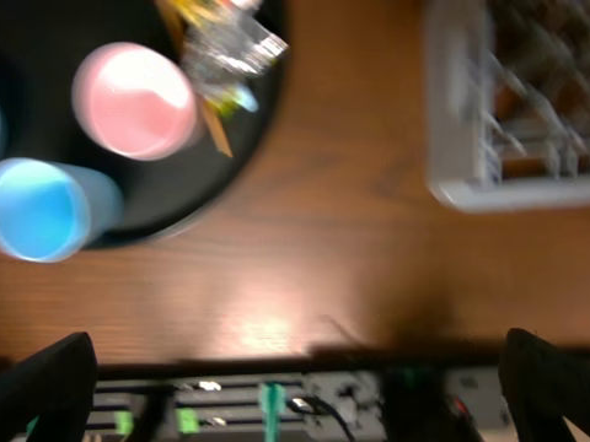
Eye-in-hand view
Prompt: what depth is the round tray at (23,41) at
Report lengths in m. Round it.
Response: ~0.35 metres

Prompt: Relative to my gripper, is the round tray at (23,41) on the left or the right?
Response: left

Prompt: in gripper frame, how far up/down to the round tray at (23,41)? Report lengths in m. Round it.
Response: 0.07 metres up

